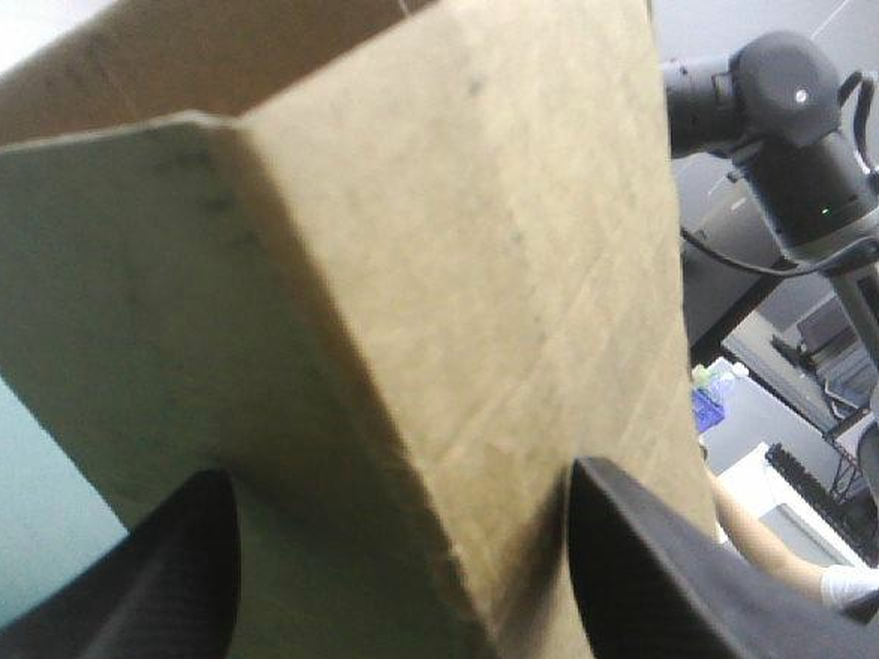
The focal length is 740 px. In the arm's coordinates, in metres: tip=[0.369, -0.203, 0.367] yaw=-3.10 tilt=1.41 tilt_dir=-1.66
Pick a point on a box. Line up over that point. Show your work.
Box: at (415, 300)
Spot straight below the gripper: (403, 517)
Gap right in the picture ≈ -0.026 m
Gap up in the picture ≈ -0.008 m, after correcting for the viewing angle (in raw pixels, the point is above the landing spot)
Picture right, in the arm's axes = (cos(yaw), sin(yaw)) = (cos(-3.10), sin(-3.10)) = (-0.999, -0.042)
Picture up, in the arm's axes = (-sin(yaw), cos(yaw)) = (0.042, -0.999)
Move = gap right × picture right + gap up × picture up = -0.026 × (-0.999, -0.042) + (-0.008) × (0.042, -0.999) = (0.026, 0.009) m
New position = tip + move = (0.369, -0.203) + (0.026, 0.009) = (0.395, -0.194) m
Length of the move = √(0.026² + 0.009²) = 0.028 m
Lined up already (within 0.02 m)? 0.028 ≥ 0.02, so no
